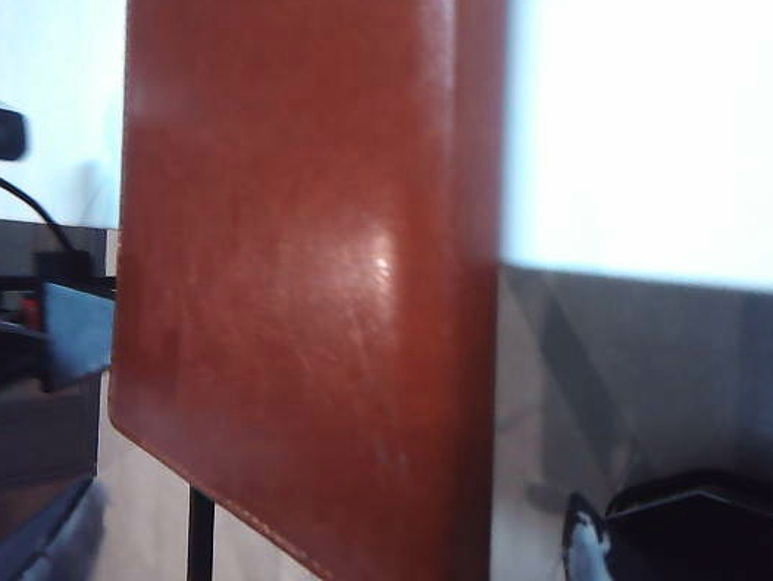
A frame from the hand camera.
How far should I advance the hand so its fingertips are level with the red book at [296, 214]? Round it. Say it as you would aloud. Six centimetres
Is the robot's tool lined up with the red book at [296, 214], allowing 3 centimetres of error? Yes
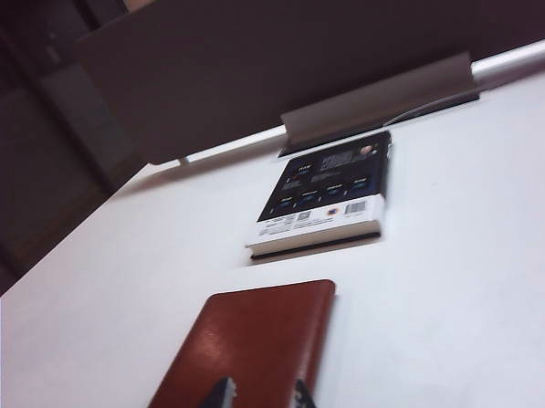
How far should I advance the hand so its fingertips are level with the red book at [247, 356]? Round it. Say it as you would aloud. Eighteen centimetres
